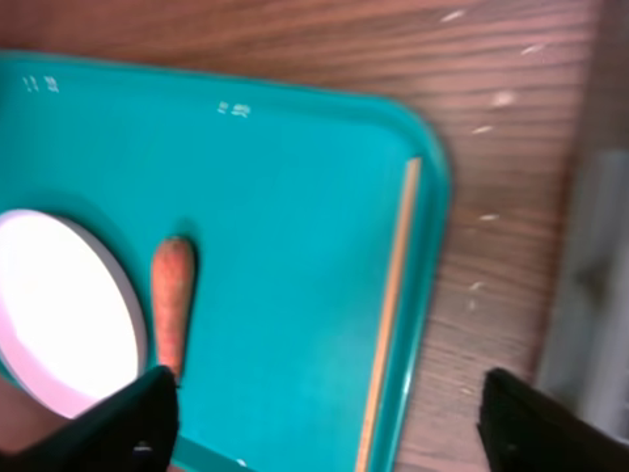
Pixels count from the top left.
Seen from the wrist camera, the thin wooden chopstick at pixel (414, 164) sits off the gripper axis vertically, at 9 mm up.
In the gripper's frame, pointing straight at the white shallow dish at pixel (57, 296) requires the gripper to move down.
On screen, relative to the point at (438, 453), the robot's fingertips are higher.
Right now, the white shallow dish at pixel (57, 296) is 370 mm from the gripper tips.
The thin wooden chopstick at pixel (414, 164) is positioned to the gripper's right.
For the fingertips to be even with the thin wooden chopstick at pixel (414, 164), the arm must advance 157 mm.
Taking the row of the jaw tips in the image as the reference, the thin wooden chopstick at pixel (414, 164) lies above it.
